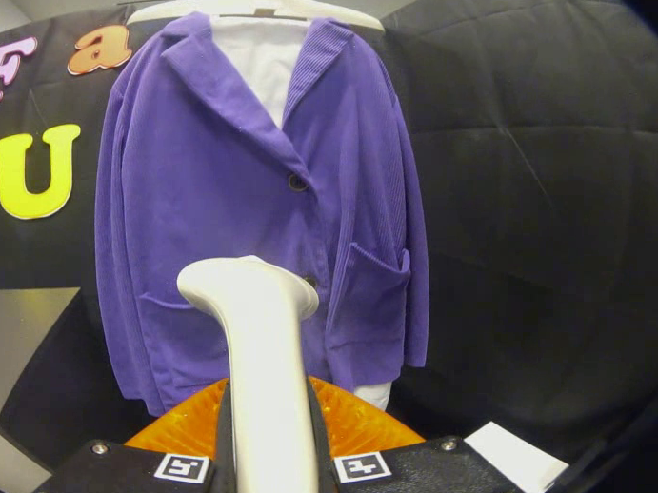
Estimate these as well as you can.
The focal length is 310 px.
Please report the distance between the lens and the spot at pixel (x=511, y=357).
roughly 66.2 centimeters

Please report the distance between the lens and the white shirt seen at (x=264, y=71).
roughly 31.9 centimeters

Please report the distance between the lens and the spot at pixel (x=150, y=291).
roughly 30.7 centimeters

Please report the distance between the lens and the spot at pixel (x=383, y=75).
roughly 37.0 centimeters

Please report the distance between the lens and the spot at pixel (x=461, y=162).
roughly 76.0 centimeters

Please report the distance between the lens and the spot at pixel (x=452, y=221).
roughly 81.8 centimeters

